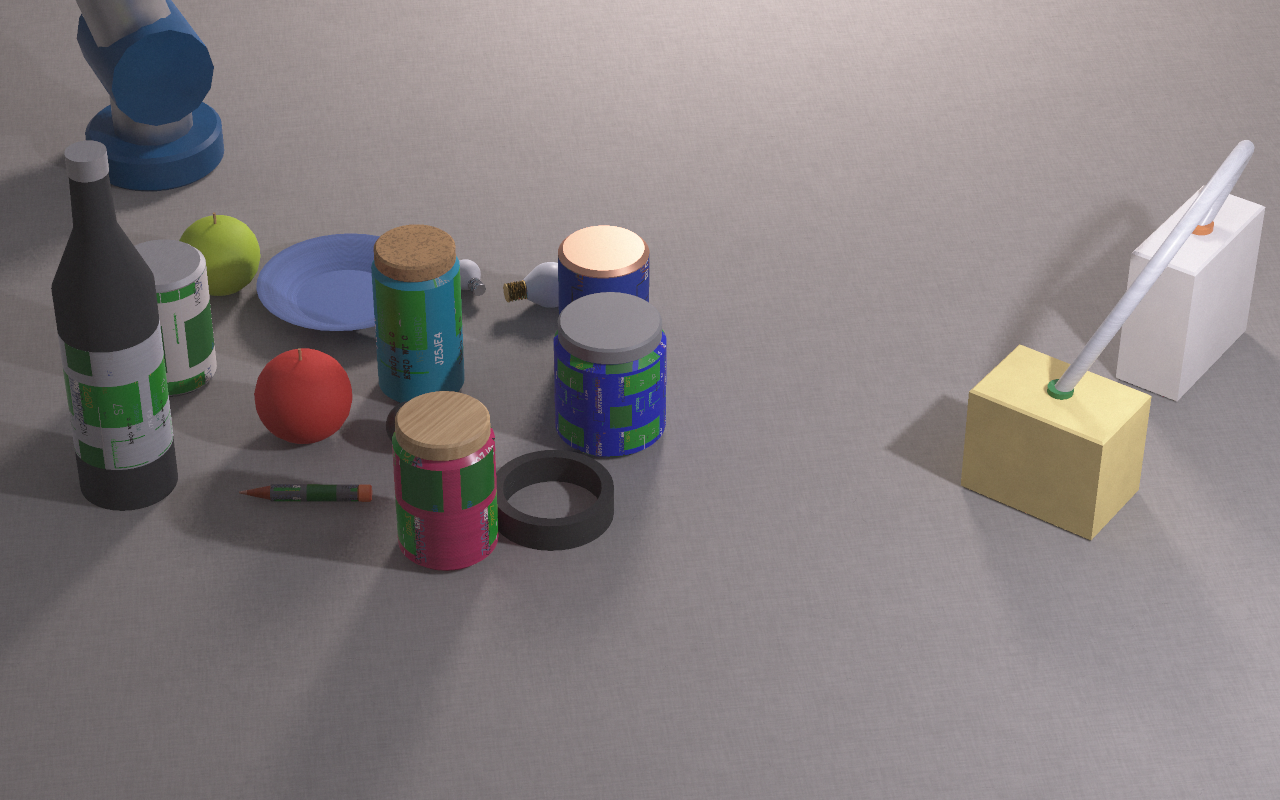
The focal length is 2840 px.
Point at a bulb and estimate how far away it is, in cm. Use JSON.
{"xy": [536, 286], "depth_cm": 239.2}
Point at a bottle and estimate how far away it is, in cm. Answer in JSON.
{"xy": [111, 349], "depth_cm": 210.2}
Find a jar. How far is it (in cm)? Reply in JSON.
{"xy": [417, 312], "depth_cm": 223.9}
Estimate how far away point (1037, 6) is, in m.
2.845
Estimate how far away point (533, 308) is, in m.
2.414
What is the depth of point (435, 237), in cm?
225.2
